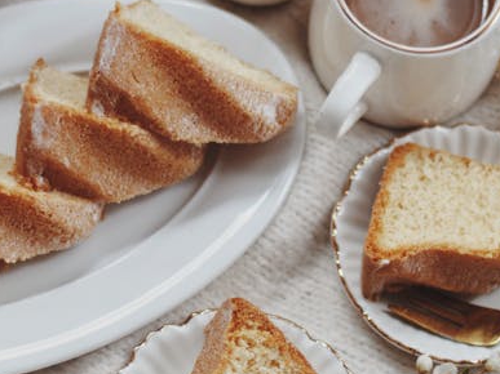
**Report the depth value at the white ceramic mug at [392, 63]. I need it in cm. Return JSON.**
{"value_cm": 72.8}

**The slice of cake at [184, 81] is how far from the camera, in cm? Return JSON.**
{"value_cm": 72.5}

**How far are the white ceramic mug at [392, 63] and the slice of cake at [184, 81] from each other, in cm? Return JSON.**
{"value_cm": 8.6}

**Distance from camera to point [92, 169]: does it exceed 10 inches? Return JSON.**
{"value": true}

